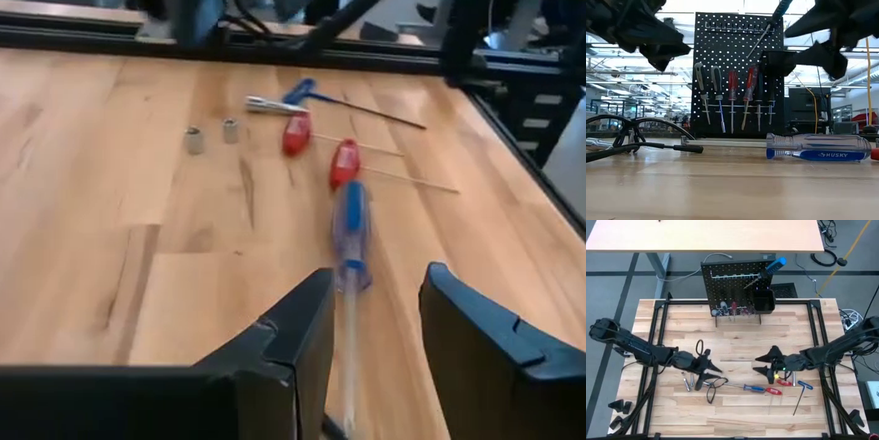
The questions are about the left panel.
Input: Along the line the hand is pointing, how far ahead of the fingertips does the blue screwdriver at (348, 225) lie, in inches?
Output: 7.3
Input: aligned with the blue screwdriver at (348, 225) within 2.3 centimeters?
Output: no
